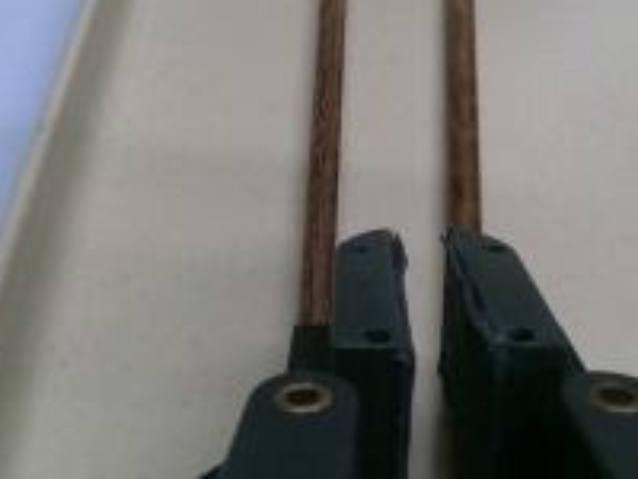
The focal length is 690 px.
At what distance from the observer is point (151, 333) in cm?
12.0

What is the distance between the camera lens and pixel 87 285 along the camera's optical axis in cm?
12.3

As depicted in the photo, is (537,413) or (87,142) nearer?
(537,413)

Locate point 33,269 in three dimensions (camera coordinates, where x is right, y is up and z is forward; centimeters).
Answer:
(-4.7, -0.5, 11.7)

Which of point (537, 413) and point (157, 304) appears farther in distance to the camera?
point (157, 304)

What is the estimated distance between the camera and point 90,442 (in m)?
0.108

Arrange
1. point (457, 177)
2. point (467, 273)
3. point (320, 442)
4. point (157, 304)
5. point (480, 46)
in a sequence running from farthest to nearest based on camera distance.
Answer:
point (480, 46)
point (457, 177)
point (157, 304)
point (467, 273)
point (320, 442)

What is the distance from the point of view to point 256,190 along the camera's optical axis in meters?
0.143

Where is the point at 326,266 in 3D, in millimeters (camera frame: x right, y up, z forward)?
(2, -5, 133)

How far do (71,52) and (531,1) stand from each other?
0.135 m

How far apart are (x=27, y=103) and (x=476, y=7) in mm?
123

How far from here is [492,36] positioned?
190 mm

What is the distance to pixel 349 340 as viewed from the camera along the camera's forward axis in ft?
0.254

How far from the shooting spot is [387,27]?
0.183 metres

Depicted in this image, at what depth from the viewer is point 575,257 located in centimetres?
14.8

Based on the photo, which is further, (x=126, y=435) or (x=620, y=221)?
(x=620, y=221)

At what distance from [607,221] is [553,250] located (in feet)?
0.062

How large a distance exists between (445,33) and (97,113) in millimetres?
95

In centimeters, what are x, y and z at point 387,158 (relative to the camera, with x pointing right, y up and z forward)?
(1.6, 1.8, 15.5)

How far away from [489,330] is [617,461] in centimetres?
2.2

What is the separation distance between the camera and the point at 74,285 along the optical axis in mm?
122

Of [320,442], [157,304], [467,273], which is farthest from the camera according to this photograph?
[157,304]

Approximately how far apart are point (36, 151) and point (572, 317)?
10.6 centimetres
